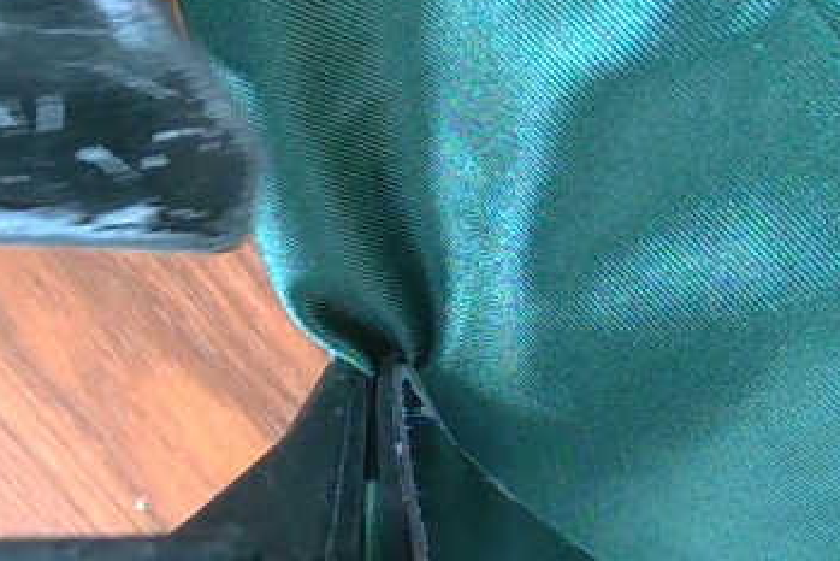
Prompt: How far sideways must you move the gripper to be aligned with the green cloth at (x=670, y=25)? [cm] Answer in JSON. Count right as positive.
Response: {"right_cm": 3.5}

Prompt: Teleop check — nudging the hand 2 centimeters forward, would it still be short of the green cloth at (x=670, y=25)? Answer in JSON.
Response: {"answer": false}

